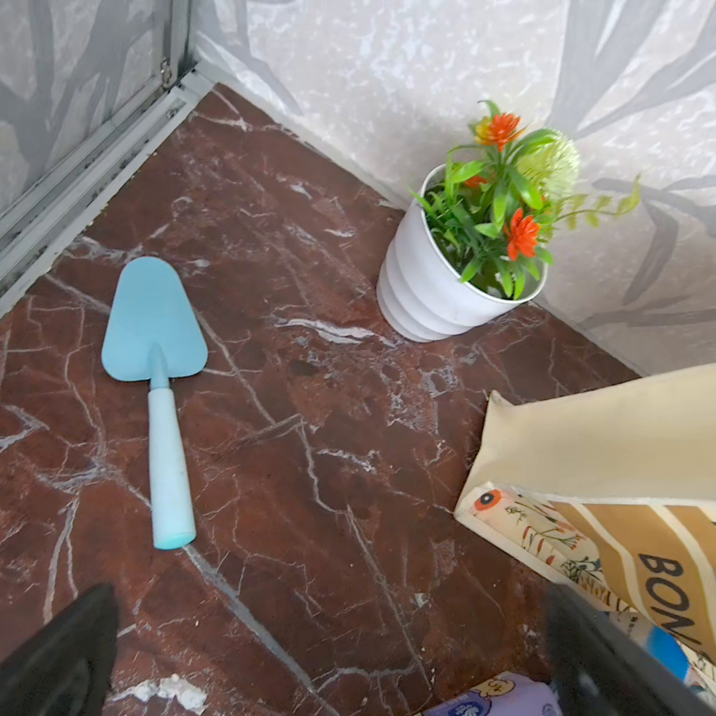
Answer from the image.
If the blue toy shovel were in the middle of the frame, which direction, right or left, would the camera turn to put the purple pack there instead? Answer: right
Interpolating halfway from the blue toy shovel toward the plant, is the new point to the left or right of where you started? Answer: right
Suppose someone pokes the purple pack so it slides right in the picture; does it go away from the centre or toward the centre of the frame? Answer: away from the centre
